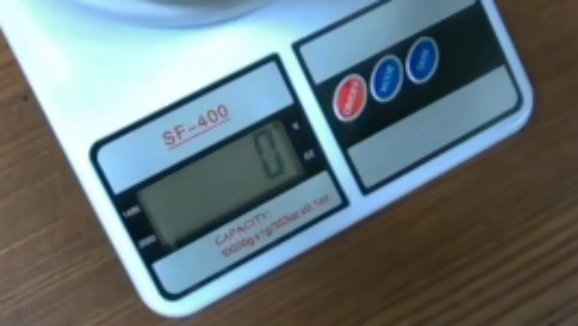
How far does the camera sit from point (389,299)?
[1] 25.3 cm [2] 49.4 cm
1
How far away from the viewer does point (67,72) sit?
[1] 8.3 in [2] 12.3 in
1
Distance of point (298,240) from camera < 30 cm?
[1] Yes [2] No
1
